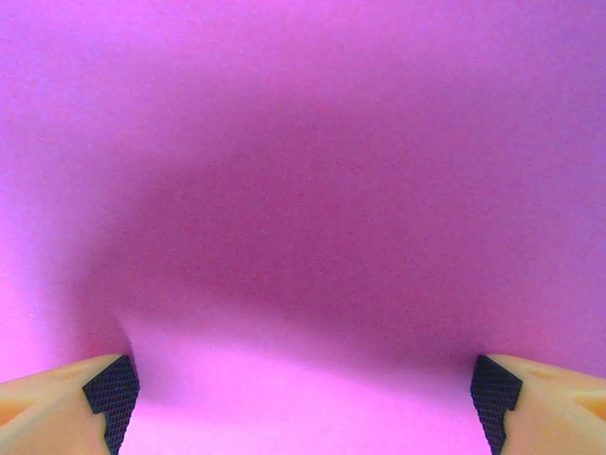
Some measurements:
How far off is the spot at (207, 418) from whoever took this picture? (Unit: centimetres) Digits only.
9.7
How far off is the spot at (196, 431) from whoever took this picture? (Unit: centimetres) Digits only.
9.8
How far off is the spot at (441, 349) from whoever took this picture? (Unit: centimetres) Digits only.
9.0
How far off is the spot at (343, 130) from whoever took this picture? (Unit: centimetres) Digits only.
7.4
How far off is the spot at (99, 73) from whoever took this picture? (Unit: centimetres) Digits only.
7.1
How far off is the spot at (480, 395) from whoever took this picture? (Unit: centimetres) Digits only.
9.1
How far away does the spot at (108, 16) sit from the point where this was shot? (Unit: centimetres) Digits only.
6.8
Using depth, how far is the spot at (480, 395) from the spot at (108, 16)? (Unit: centimetres) Digits only.
11.5
